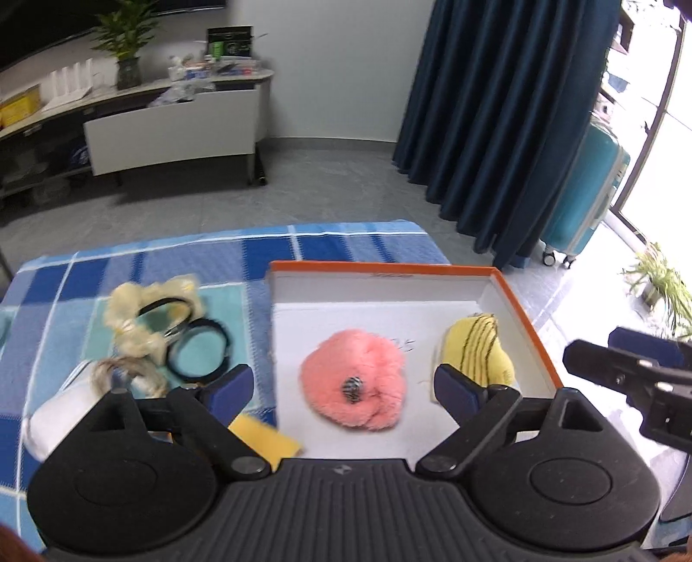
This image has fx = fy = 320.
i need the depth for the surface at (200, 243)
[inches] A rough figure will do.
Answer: 13in
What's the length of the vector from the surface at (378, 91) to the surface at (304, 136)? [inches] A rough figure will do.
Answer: 17in
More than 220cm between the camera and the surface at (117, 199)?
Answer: no
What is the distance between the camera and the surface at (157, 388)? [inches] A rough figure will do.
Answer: 8in
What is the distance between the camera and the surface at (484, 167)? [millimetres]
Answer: 983mm
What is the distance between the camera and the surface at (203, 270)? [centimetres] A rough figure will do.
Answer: 31cm
